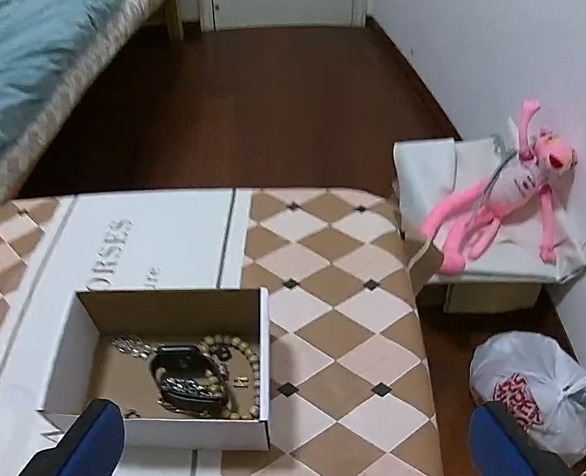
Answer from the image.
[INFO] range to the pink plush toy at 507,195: 85.9 cm
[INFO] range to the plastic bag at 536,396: 62.0 cm
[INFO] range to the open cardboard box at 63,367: 32.7 cm
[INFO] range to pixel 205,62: 198.7 cm
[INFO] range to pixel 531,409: 61.1 cm
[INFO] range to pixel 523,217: 88.5 cm
